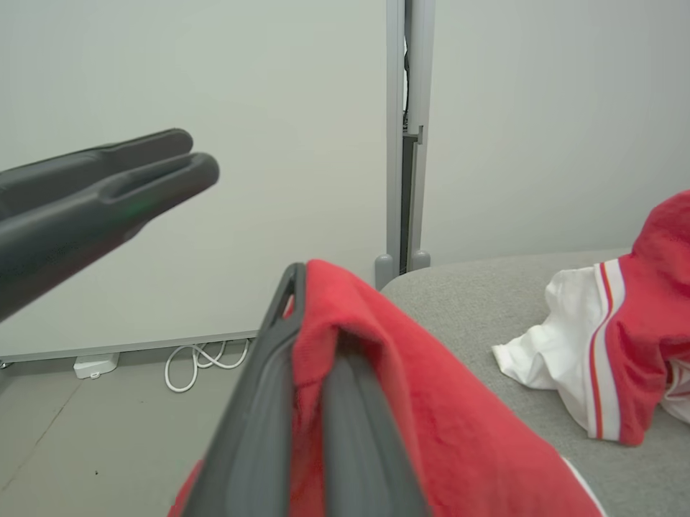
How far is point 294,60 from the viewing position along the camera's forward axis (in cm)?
58.5

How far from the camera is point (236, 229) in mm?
700

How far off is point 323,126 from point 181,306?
0.50 metres

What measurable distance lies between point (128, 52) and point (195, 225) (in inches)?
12.43

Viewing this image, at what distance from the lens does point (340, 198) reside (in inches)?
27.77

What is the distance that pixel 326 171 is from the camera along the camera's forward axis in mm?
677

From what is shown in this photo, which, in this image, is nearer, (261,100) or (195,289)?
(261,100)

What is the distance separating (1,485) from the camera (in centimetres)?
55.2

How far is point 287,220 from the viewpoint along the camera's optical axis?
0.71m

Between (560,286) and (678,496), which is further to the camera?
(560,286)

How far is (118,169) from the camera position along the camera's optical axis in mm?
117

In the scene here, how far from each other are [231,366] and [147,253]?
326mm

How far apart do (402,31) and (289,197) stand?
0.35m

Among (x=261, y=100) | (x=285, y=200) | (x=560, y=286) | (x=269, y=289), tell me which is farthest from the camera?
(x=269, y=289)

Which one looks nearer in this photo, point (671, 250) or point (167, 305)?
point (671, 250)

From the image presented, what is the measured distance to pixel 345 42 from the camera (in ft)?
1.92

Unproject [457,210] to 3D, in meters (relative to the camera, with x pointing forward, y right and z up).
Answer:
(0.755, 0.232, 0.100)

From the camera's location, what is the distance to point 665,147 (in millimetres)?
742

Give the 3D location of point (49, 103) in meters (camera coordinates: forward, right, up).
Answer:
(0.546, -0.512, 0.271)

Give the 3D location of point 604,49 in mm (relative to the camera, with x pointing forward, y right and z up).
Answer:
(641, 460, 371)

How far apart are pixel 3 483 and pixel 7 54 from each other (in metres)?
0.76

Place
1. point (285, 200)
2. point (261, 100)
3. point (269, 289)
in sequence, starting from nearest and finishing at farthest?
point (261, 100)
point (285, 200)
point (269, 289)

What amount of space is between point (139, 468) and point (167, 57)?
28.48 inches
